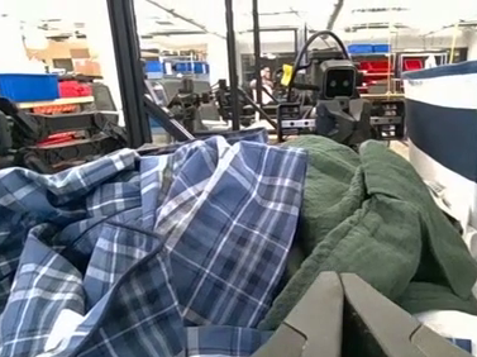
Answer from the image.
viewer distance to the plaid shirt at x=136, y=244: 0.22m.
lateral move to align with the plaid shirt at x=136, y=244: Left by 0.10m.
